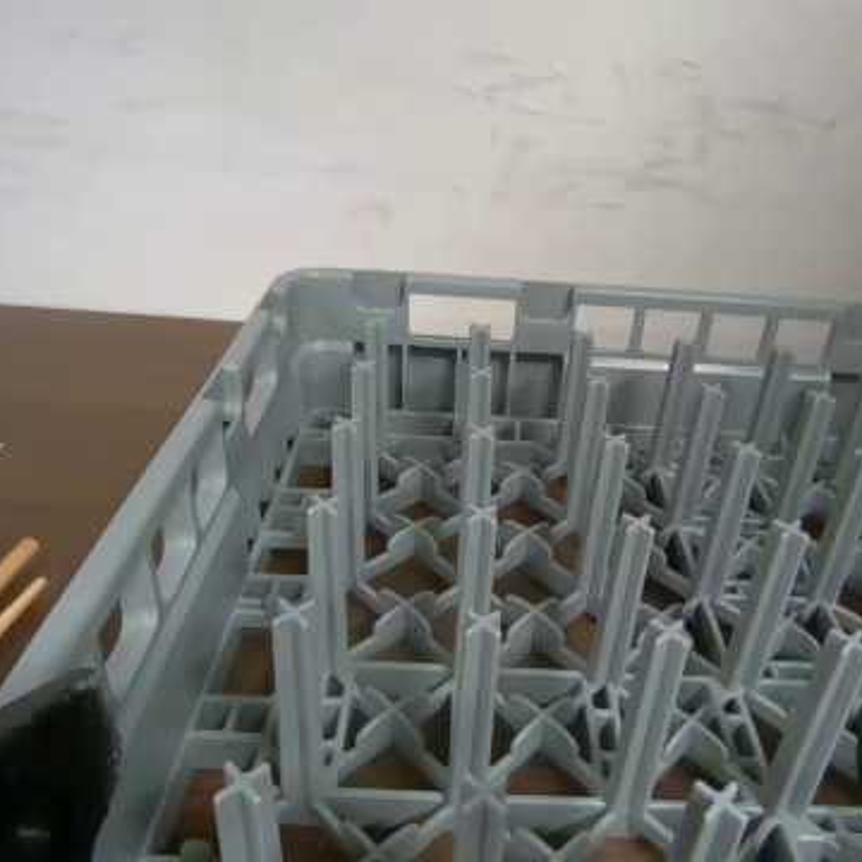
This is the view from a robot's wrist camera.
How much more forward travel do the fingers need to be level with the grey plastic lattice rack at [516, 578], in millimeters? 229 millimeters
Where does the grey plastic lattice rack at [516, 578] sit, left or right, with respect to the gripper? Right
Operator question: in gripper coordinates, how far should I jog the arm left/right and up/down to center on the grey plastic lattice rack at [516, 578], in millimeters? Right 13 millimeters, down 143 millimeters
